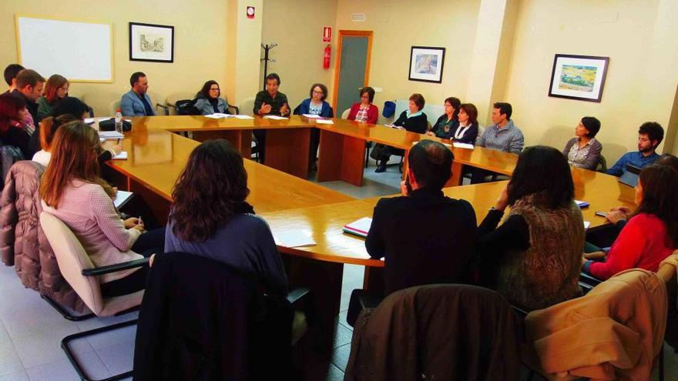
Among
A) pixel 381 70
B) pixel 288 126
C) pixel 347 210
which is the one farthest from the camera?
pixel 381 70

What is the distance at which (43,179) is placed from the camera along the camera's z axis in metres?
2.22

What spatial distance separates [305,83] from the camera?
884 cm

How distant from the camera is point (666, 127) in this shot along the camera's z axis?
514cm

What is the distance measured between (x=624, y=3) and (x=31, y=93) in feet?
19.3

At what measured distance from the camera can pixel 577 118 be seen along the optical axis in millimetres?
6172

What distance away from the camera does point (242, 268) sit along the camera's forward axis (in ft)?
5.68

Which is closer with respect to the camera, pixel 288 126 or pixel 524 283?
pixel 524 283

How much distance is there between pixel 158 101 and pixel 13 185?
16.6 feet

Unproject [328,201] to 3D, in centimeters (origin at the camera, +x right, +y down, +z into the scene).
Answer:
(-6, 6, 294)

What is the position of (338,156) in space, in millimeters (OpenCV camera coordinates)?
(-4, -391, 6090)

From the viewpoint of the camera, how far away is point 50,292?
2256 millimetres

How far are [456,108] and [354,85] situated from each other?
3.15 metres

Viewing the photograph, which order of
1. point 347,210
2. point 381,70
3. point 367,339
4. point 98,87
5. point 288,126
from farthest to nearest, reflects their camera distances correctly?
point 381,70 → point 98,87 → point 288,126 → point 347,210 → point 367,339

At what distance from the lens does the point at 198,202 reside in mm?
1682

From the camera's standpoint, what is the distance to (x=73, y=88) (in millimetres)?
6543

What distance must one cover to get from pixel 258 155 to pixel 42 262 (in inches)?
162

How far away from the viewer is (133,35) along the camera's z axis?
6.86m

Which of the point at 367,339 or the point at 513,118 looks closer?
the point at 367,339

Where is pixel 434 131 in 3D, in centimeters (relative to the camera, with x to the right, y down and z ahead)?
(115, -71, 635)

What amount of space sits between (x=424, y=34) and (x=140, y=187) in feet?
17.3

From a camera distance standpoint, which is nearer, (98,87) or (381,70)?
(98,87)

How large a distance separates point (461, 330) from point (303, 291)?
66cm
